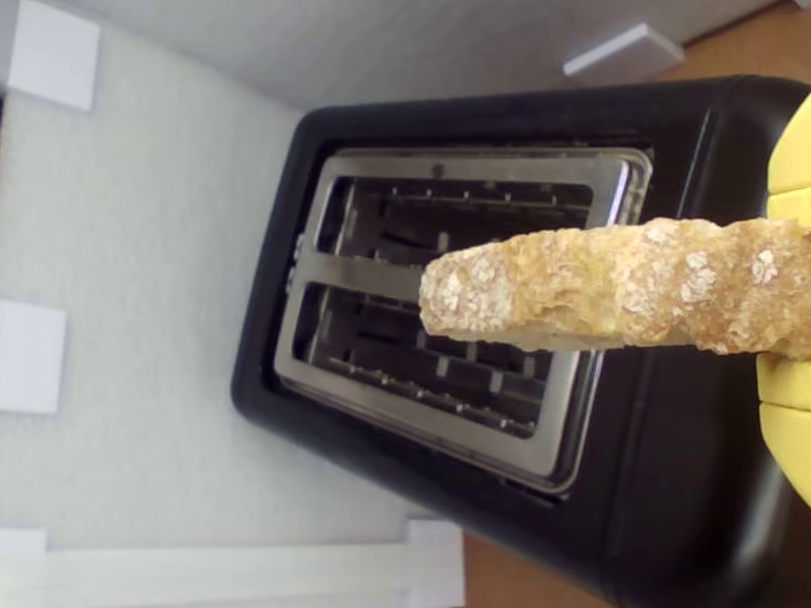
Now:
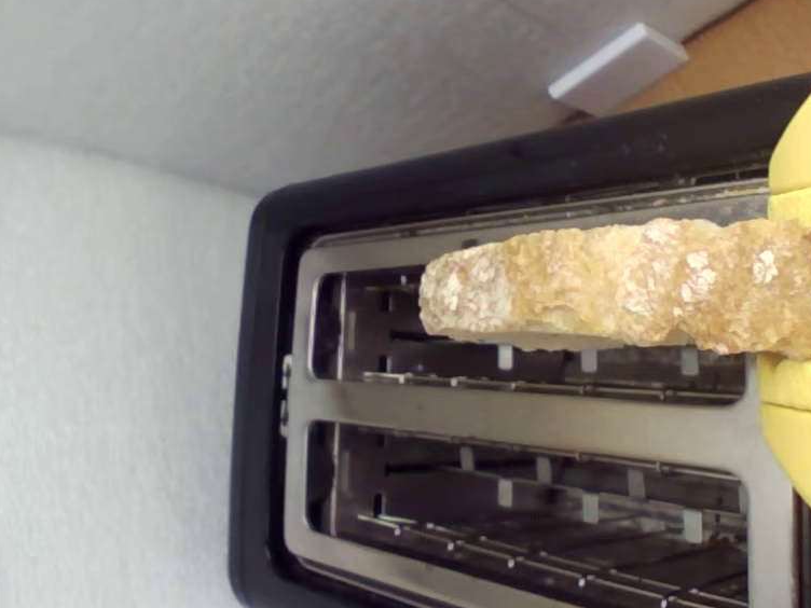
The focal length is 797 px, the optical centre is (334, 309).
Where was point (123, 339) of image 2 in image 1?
[186, 204]
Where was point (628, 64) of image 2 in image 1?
[631, 55]
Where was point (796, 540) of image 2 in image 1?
[575, 380]
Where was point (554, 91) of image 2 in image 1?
[568, 68]
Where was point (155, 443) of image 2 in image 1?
[197, 287]
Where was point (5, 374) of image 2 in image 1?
[97, 210]
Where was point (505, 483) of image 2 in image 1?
[443, 359]
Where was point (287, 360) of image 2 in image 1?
[300, 238]
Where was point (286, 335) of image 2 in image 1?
[303, 219]
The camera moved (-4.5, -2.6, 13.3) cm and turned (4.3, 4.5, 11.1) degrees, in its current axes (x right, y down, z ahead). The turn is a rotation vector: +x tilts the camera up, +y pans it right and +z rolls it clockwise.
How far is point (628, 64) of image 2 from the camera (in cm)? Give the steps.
Match in image 1: (631, 55)
Lens distortion: small
With the camera's turn undone = (631, 55) rotated by (-4.3, -4.5, -11.1) degrees = (510, 80)
Shift in x = 510 - 628 = -118 px
Pixels from centre = 510 - 334 = 176 px
Depth = (focal length × move right - pixels from centre × move ahead) / shift = (797 × (-4.5) - 176 × 13.3) / (-118) = (-3586.5 - 2340.8) / (-118) = -5927.3 / (-118) = 50.2 cm
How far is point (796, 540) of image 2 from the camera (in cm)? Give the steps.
Match in image 1: (575, 380)
Lens distortion: small
With the camera's turn undone = (575, 380) rotated by (-4.3, -4.5, -11.1) degrees = (525, 397)
Shift in x = 525 - 796 = -271 px
Pixels from centre = 525 - 334 = 191 px
Depth = (focal length × move right - pixels from centre × move ahead) / shift = (797 × (-4.5) - 191 × 13.3) / (-271) = (-3586.5 - 2540.3) / (-271) = -6126.8 / (-271) = 22.6 cm
